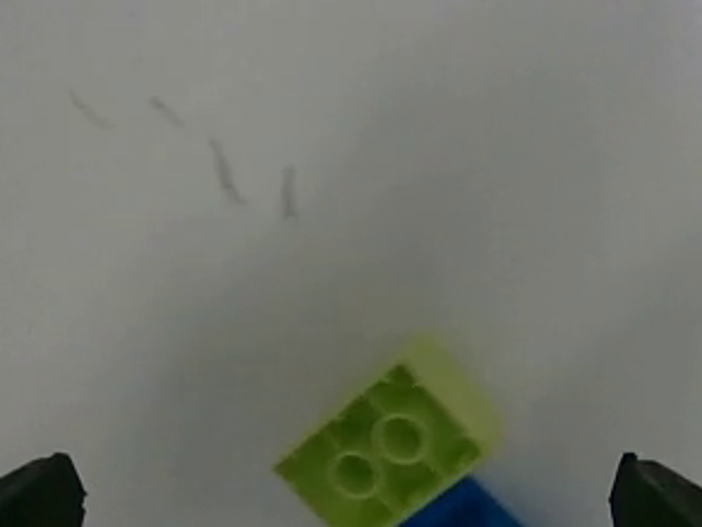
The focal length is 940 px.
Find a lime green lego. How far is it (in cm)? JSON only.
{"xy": [420, 425], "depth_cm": 22.1}
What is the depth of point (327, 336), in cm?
24.0
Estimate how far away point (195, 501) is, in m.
0.268
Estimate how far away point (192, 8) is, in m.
0.220
